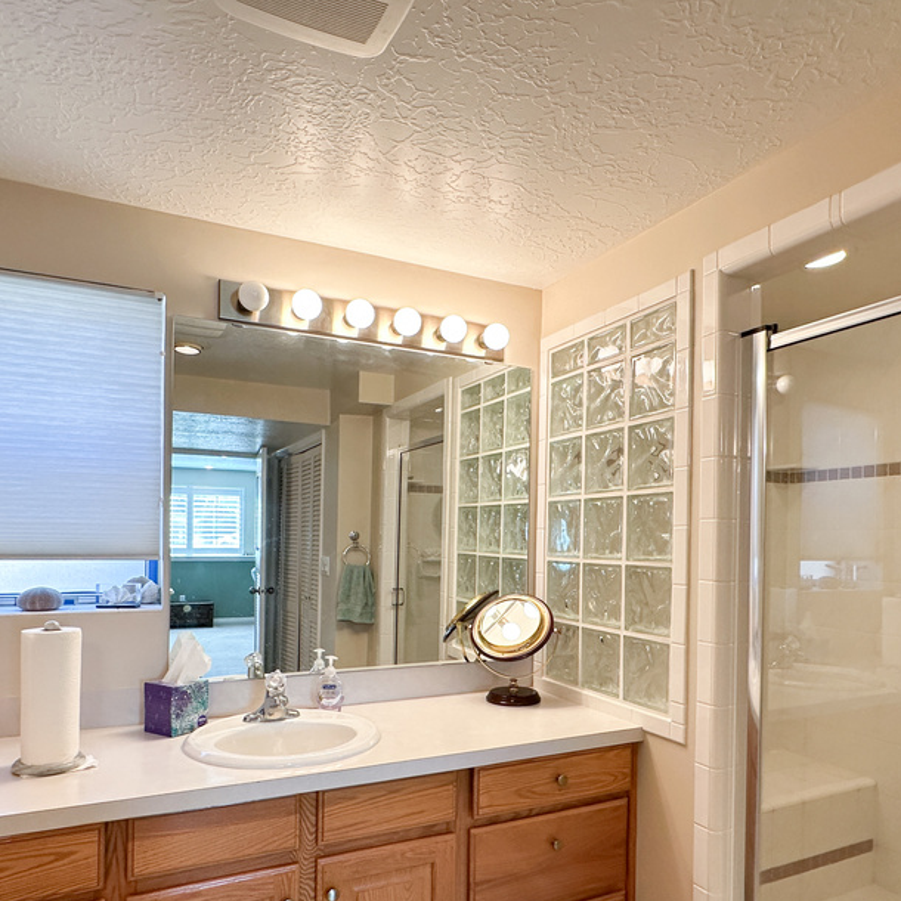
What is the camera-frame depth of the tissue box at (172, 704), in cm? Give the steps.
Edge pixels: (144, 707), (208, 707)
Actual size across the line of sight ≈ 17.2 cm
Size in the image = 208 - 144 = 64 px
Focal length ≈ 710 px
Distance = focal length · actual size / size in the image = 710 · 17.2 / 64 = 190.8 cm
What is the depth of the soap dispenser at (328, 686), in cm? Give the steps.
Edge pixels: (330, 655), (330, 710)
Actual size across the line of sight ≈ 17.0 cm
Size in the image = 710 - 655 = 55 px
Distance = focal length · actual size / size in the image = 710 · 17.0 / 55 = 219.5 cm
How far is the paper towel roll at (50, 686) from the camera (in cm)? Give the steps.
Edge pixels: (51, 621), (49, 765)
Actual size across the line of sight ≈ 32.3 cm
Size in the image = √((51 - 49)² + (765 - 621)²) = 144 px
Distance = focal length · actual size / size in the image = 710 · 32.3 / 144 = 159.3 cm
